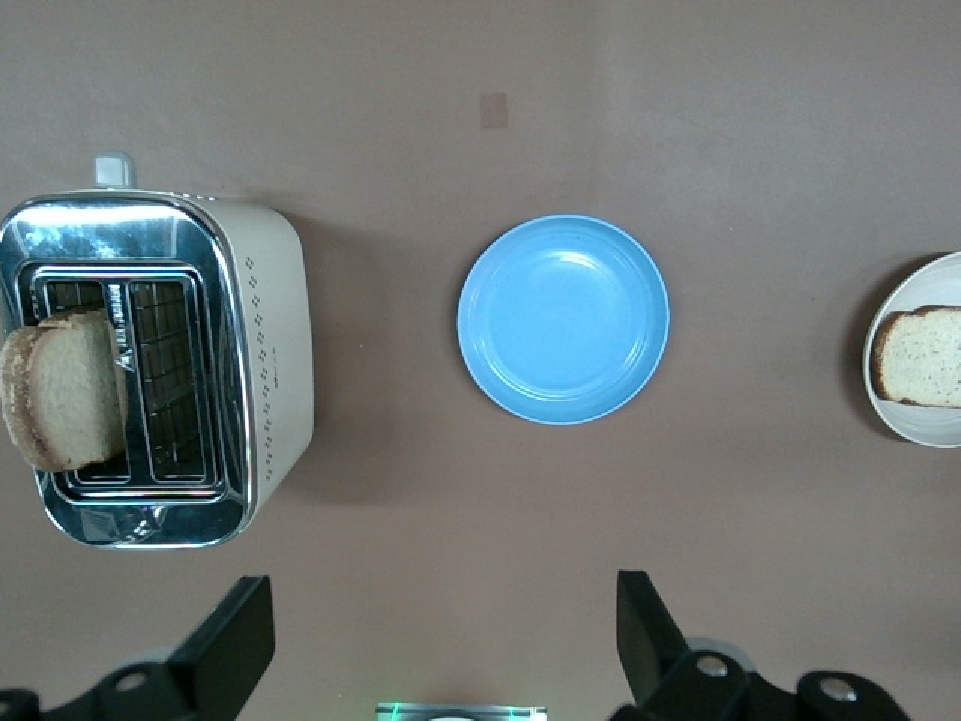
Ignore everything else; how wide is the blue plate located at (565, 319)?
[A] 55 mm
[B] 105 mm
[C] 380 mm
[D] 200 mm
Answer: D
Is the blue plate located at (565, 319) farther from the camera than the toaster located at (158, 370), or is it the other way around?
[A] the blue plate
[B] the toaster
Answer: A
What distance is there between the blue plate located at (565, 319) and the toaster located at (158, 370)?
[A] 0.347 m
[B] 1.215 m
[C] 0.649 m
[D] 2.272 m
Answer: A
